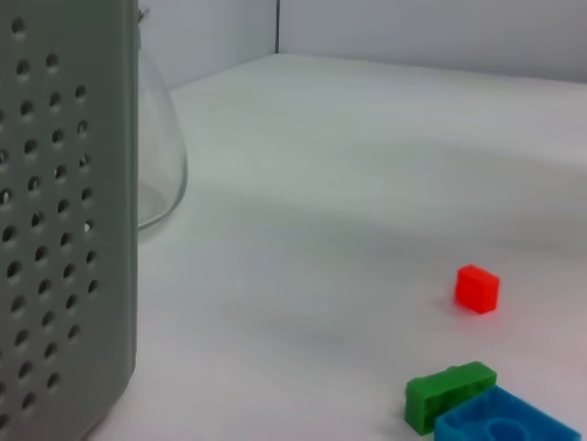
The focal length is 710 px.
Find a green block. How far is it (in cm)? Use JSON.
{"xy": [444, 391], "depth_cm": 23.9}
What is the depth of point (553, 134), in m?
0.553
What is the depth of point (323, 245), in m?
0.376
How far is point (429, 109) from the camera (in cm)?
62.2
